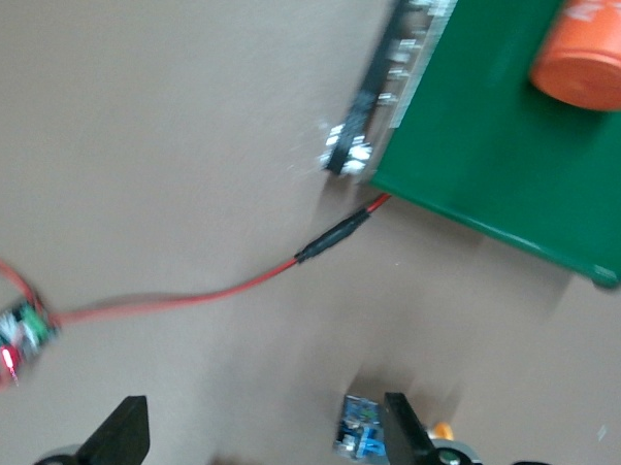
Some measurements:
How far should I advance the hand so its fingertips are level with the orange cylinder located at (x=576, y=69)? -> Approximately 3.1 centimetres.
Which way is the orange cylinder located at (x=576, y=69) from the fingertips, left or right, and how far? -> Right by 14.0 centimetres.
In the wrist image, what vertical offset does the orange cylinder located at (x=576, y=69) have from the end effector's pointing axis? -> Up by 14.4 centimetres.
